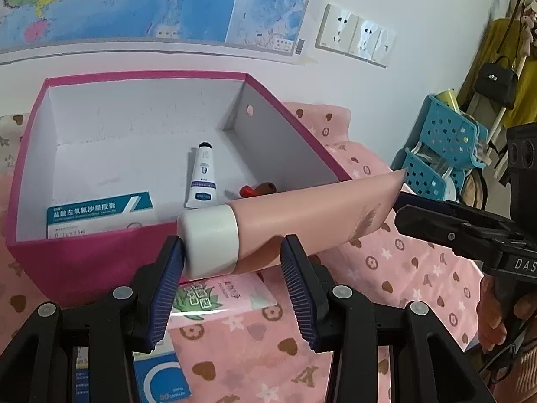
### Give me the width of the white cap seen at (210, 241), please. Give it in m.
0.024

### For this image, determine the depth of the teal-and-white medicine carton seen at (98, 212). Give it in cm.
24.5

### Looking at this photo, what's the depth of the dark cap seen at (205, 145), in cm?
36.2

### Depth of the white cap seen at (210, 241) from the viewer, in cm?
11.1

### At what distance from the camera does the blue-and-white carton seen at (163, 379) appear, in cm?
14.3

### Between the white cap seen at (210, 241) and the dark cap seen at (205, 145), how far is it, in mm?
261

